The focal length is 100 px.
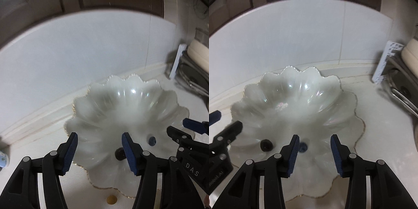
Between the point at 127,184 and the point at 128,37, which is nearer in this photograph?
the point at 127,184

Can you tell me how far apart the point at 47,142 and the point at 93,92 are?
0.611 ft

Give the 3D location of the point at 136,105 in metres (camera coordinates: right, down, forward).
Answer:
(0.090, 0.002, 0.267)

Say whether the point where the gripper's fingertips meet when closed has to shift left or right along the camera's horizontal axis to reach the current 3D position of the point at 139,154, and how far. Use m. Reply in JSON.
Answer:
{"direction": "right", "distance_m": 0.036}

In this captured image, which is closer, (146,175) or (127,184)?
(146,175)

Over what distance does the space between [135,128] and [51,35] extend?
273mm

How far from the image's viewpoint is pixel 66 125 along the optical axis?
17.8 centimetres

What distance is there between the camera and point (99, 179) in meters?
0.126

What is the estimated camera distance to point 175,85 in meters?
0.331

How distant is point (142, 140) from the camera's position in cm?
21.0

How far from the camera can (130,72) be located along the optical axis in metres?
0.297

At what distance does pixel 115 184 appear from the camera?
0.408ft

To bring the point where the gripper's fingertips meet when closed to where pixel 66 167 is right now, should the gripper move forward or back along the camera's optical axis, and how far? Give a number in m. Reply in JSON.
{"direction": "back", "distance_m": 0.065}

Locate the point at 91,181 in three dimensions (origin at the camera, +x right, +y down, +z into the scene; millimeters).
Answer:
(-18, 117, 115)

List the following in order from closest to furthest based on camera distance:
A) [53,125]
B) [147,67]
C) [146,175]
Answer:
[146,175] < [53,125] < [147,67]

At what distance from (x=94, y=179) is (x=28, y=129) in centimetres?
24.2

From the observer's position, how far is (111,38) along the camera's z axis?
19.0cm

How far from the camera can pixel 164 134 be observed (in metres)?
0.205

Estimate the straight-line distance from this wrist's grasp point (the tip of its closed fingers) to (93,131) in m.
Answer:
0.101

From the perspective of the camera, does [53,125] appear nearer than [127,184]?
No

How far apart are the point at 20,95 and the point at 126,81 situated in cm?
27.4

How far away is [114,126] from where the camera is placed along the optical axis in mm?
240

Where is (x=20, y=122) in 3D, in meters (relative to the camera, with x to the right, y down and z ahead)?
(-0.243, 0.048, 0.208)

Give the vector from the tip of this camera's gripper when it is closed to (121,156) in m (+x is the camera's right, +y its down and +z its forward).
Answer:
(0.041, 0.064, 0.050)

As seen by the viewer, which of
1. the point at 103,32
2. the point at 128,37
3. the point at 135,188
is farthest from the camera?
the point at 128,37

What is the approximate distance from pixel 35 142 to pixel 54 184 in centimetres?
26.4

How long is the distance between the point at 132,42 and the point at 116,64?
79 mm
